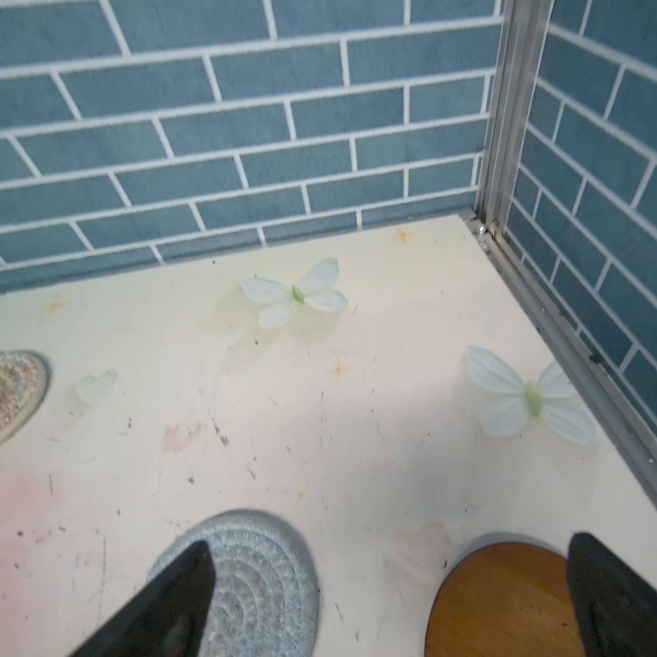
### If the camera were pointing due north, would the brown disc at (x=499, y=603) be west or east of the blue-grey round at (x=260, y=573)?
East.

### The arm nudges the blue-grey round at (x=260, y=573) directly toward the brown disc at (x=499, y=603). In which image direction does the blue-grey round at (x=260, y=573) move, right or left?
Right.

